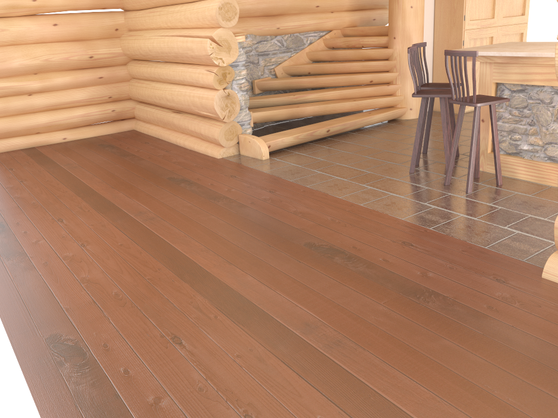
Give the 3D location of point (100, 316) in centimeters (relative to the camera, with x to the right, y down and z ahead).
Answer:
(-113, 68, 337)

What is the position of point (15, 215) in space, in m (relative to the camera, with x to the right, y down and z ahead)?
(-2.64, 0.07, 5.35)

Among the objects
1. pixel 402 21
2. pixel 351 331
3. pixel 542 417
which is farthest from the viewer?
pixel 402 21

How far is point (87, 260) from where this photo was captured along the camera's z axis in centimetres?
418

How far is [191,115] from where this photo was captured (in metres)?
7.67

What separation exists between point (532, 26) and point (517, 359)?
31.2ft

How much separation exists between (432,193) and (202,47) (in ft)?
11.1

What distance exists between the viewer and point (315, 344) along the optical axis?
2.90m

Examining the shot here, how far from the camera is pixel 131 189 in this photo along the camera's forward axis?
233 inches

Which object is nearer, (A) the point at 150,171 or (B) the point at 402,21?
(A) the point at 150,171

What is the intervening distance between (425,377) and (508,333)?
2.05 ft

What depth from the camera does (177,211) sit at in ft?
16.9

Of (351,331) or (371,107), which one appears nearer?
(351,331)

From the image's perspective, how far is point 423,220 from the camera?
14.6 ft

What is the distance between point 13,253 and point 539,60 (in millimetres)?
4930

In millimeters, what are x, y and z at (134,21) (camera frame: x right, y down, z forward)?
(-2315, -3007, 8479)

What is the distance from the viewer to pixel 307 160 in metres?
6.59

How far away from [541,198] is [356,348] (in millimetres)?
2888

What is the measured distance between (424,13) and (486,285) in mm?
6351

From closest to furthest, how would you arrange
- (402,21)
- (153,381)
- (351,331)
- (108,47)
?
(153,381) < (351,331) < (402,21) < (108,47)

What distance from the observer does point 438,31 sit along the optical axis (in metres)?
8.59

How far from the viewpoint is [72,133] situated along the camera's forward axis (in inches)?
346

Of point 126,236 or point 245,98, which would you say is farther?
point 245,98
